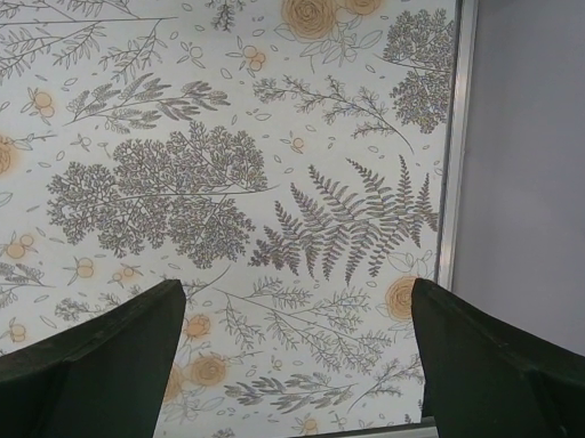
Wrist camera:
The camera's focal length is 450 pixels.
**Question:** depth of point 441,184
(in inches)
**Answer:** Roughly 14.2 inches.

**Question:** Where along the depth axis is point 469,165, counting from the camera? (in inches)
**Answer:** 14.4 inches, roughly.

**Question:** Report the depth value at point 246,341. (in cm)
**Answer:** Around 35.8 centimeters.

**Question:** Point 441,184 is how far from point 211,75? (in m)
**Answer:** That's roughly 0.196 meters.

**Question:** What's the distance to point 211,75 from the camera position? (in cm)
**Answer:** It's 31.6 centimeters away.

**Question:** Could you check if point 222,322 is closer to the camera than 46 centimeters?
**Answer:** Yep

